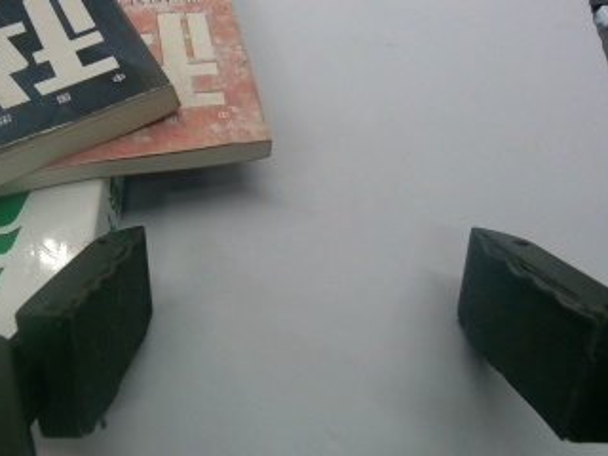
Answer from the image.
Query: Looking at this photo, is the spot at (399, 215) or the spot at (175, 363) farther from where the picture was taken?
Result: spot at (399, 215)
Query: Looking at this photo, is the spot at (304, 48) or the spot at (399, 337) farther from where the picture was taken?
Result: spot at (304, 48)
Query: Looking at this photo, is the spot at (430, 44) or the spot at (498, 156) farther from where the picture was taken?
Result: spot at (430, 44)
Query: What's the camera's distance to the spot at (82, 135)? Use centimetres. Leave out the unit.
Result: 9.1
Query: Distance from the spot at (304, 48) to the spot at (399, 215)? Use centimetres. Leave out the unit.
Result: 7.6
